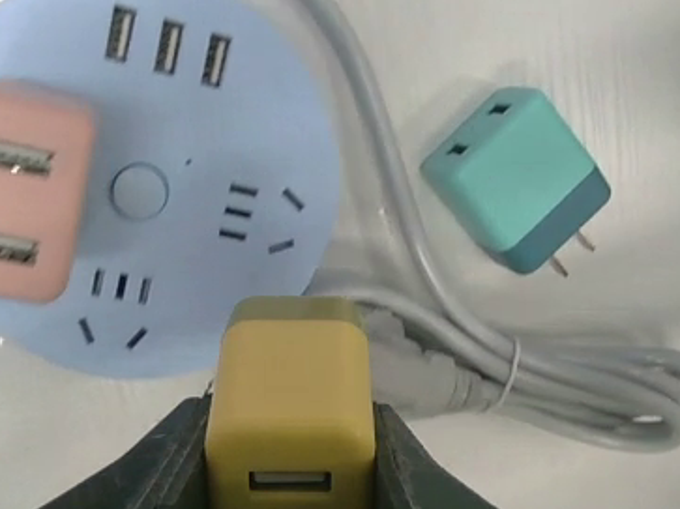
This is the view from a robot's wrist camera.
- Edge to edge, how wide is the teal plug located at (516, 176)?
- 5.0 centimetres
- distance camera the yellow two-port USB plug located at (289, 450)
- 10.9 centimetres
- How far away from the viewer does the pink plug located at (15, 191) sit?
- 14.0 centimetres
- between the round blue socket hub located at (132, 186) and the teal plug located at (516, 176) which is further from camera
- the teal plug
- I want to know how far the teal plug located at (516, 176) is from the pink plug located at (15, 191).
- 14.4 centimetres
